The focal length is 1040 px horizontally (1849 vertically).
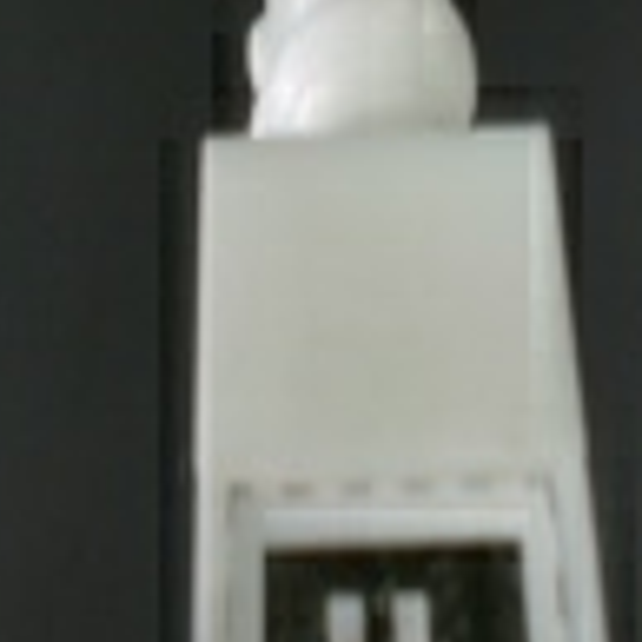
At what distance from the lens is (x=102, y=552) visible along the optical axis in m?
0.223

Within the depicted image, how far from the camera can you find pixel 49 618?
22.4cm

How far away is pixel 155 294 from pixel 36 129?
0.106 ft

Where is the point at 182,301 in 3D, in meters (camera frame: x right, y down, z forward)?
(-0.030, -0.002, 0.223)

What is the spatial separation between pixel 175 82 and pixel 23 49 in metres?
0.033

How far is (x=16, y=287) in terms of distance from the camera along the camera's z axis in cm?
22.3

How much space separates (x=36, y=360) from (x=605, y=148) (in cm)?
12.3

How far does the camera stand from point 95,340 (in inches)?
8.77

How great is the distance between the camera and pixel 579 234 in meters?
0.221

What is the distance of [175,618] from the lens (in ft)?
0.732

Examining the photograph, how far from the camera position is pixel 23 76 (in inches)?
8.77

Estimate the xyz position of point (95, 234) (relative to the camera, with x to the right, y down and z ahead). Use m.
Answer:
(-0.048, -0.010, 0.223)

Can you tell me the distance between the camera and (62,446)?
0.223 meters

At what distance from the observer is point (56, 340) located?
22.3 centimetres

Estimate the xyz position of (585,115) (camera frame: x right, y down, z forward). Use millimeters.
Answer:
(56, -25, 221)
